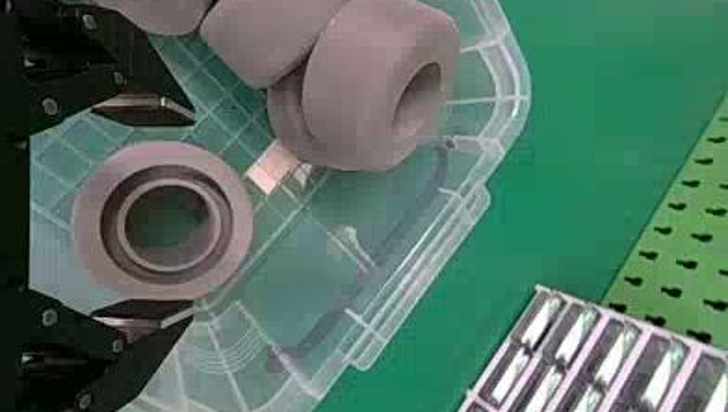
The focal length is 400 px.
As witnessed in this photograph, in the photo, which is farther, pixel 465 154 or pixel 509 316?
pixel 509 316

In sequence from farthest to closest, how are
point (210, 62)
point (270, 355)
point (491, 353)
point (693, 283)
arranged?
point (693, 283)
point (491, 353)
point (210, 62)
point (270, 355)

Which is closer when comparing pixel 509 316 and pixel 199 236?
pixel 199 236

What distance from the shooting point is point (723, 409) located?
1.073 feet

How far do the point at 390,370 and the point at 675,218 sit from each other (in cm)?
52.5

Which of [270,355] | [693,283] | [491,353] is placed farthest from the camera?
[693,283]

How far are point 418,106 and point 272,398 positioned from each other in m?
0.192

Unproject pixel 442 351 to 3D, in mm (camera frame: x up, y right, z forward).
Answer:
(-166, 90, 453)

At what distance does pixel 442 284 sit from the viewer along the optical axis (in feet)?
1.444

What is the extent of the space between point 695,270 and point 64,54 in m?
0.717

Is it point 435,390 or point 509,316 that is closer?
point 435,390

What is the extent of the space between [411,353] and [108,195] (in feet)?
1.076

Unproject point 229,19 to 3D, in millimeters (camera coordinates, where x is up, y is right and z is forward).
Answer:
(100, -72, 215)

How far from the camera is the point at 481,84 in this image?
26.5 centimetres

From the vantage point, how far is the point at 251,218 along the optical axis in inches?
10.35

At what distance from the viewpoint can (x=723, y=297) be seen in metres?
0.511

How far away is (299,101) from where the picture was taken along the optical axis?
0.860 feet

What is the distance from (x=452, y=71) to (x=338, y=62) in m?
0.085

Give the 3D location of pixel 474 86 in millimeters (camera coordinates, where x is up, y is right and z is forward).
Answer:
(80, 74, 270)

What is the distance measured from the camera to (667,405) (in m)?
0.351

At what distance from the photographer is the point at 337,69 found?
8.15 inches

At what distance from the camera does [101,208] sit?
217mm

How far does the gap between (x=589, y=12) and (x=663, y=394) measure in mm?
435
